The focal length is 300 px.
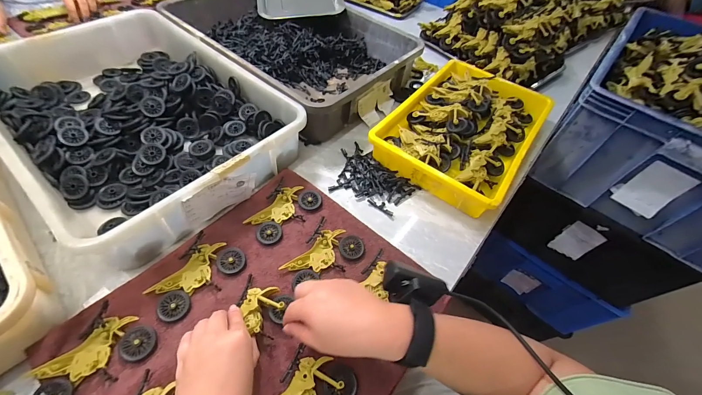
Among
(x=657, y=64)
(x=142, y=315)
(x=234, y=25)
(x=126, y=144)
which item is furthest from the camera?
(x=234, y=25)

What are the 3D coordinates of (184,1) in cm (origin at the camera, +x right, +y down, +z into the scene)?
(-38.6, -45.6, 70.3)

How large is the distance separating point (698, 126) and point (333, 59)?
2.256 feet

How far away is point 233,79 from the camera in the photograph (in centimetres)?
57.4

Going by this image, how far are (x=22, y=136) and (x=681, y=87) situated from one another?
1.11 meters

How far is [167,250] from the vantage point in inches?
17.15

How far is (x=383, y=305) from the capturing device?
0.31m

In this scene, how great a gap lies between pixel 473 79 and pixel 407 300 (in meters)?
0.54

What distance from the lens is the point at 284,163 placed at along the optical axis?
533 mm

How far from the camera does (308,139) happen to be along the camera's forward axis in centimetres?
58.8

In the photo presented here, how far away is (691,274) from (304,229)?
81.4cm

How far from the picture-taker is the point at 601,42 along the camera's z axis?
0.91 metres

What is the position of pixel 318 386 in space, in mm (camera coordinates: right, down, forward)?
(-36, 212, 340)

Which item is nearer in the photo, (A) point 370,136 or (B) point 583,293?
(A) point 370,136

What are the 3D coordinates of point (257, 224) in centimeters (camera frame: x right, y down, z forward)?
(-14.2, 4.1, 46.4)

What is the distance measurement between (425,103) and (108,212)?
577 millimetres

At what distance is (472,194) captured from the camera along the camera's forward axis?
0.47 m

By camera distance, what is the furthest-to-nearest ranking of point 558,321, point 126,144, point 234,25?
point 558,321, point 234,25, point 126,144

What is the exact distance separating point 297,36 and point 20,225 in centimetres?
60.3

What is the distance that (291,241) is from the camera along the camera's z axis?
45.6 cm

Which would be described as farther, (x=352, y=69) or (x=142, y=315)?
(x=352, y=69)

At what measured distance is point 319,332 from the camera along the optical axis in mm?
293

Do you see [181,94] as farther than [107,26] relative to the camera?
No
